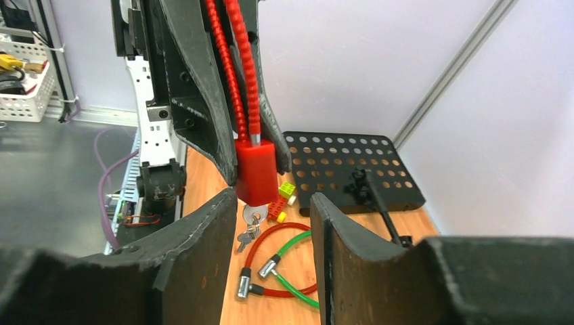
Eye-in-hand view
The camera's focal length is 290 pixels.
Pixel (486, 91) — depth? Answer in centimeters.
Approximately 76.3 centimeters.
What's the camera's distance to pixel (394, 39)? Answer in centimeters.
Estimated at 76.9 centimeters.
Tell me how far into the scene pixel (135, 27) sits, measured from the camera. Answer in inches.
About 11.1 inches.
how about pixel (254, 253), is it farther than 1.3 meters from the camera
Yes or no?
No.
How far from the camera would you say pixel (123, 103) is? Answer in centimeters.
Somewhere near 78.9 centimeters.
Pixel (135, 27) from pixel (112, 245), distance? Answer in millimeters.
Roughly 446 millimeters in a straight line.
